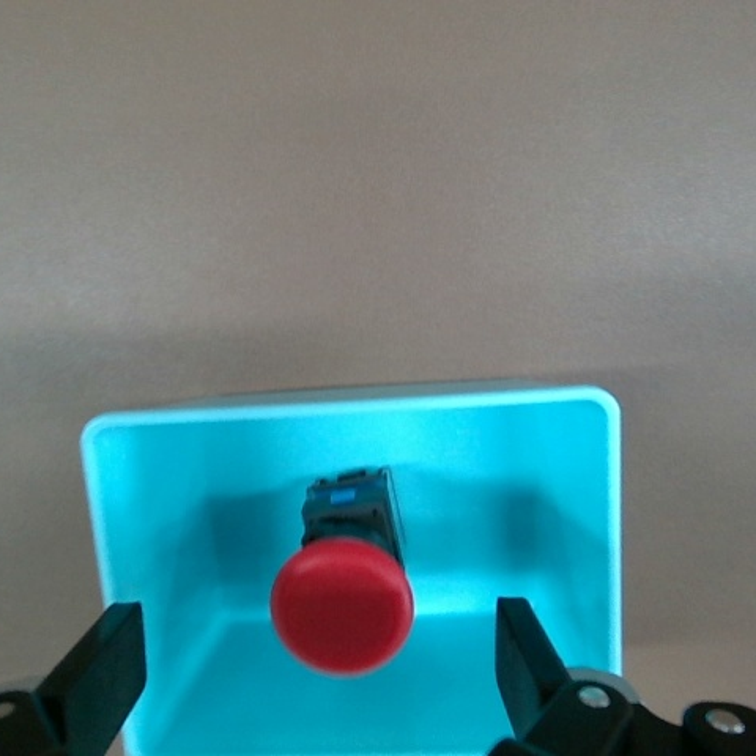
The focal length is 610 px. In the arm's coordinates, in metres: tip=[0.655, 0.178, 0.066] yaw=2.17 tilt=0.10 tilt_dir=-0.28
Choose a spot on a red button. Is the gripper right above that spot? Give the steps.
Red button: at (344, 607)
Where the gripper would land: (322, 615)
Error right in the image ≈ 0.006 m
Error up in the image ≈ 0.005 m
Image right, in the arm's axes = (cos(yaw), sin(yaw)) = (cos(2.17), sin(2.17)) = (-0.564, 0.826)
Image up, in the arm's axes = (-sin(yaw), cos(yaw)) = (-0.826, -0.564)
Move = error right × image right + error up × image up = 0.006 × (-0.564, 0.826) + 0.005 × (-0.826, -0.564) = (-0.008, 0.002) m
Target = tip + move = (0.655, 0.178) + (-0.008, 0.002) = (0.647, 0.180) m
Distance to move = √((-0.008)² + 0.002²) = 0.008 m
Lined up (within 0.02 m)? 0.008 < 0.02, so yes
